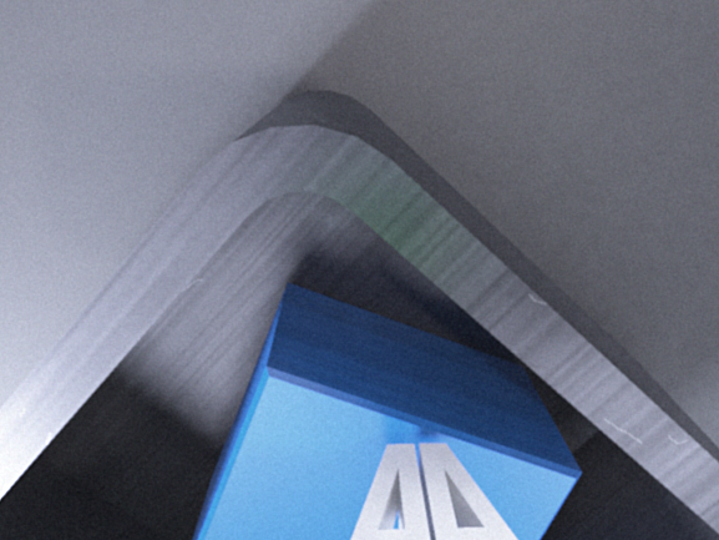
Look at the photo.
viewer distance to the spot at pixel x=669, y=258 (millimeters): 151
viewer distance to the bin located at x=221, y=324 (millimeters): 151
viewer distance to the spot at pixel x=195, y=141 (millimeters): 138
